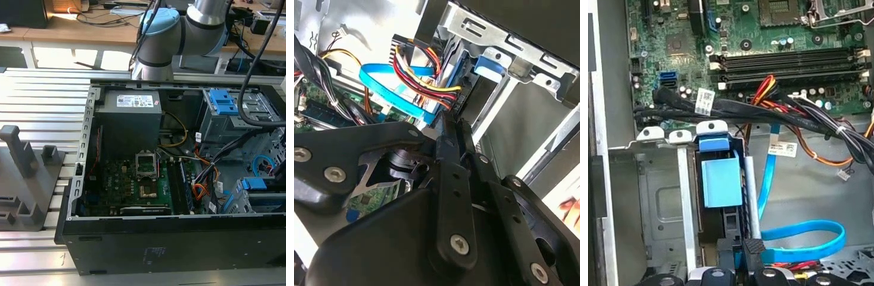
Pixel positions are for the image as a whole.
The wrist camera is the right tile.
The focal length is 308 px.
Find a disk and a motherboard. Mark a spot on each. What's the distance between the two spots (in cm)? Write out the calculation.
Disk: at (722, 182), depth ≈ 16.9 cm
Motherboard: at (782, 25), depth ≈ 31.6 cm
Difference in the image plane ≈ 15.4 cm
Depth difference = 31.6 − 16.9 = 14.7 cm
Distance = √(difference in the image plane² + depth difference²) = √(15.4² + 14.7²) = 21.3 cm
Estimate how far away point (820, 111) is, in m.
0.257
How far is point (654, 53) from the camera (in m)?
0.314
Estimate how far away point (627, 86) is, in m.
0.299
